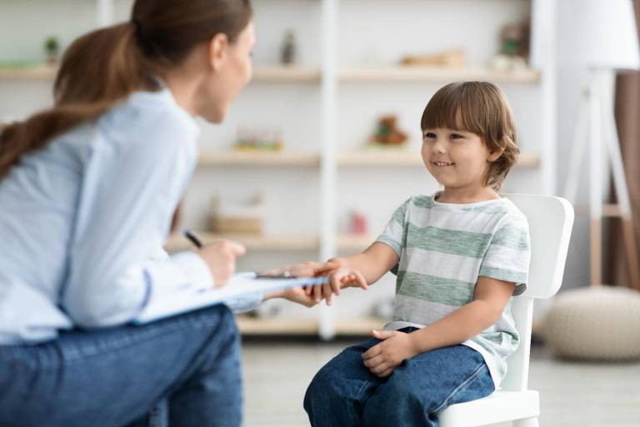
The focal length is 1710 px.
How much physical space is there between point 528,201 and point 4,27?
5370 mm

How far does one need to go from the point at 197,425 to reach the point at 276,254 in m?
5.77

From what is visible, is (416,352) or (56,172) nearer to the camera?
(56,172)

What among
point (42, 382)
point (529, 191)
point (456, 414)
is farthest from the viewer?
point (529, 191)

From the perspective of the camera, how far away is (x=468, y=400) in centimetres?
280

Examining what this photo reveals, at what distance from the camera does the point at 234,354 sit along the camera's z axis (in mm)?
2480

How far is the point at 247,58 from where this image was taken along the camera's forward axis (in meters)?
2.75

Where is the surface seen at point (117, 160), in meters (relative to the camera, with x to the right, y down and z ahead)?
(-0.27, -0.07, 2.28)

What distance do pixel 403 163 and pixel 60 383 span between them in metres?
5.57

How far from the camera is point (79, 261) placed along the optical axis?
7.32 feet

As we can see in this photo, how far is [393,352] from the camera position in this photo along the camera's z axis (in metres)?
2.85

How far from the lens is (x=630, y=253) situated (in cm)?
772

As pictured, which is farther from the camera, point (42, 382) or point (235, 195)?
point (235, 195)

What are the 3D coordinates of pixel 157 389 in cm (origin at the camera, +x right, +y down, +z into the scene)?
(-23, 25, 239)

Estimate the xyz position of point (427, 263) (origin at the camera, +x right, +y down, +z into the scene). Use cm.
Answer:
(19, 9, 307)

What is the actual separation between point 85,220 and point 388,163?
18.4 ft

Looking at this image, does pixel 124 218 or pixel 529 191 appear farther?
pixel 529 191

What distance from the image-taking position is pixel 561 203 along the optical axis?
10.0 ft

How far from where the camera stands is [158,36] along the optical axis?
2551mm

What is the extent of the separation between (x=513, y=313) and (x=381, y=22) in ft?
16.5

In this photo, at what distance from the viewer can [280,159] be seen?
7.75 m

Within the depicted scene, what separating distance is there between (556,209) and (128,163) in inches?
40.8

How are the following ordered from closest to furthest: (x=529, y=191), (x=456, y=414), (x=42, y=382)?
(x=42, y=382) → (x=456, y=414) → (x=529, y=191)
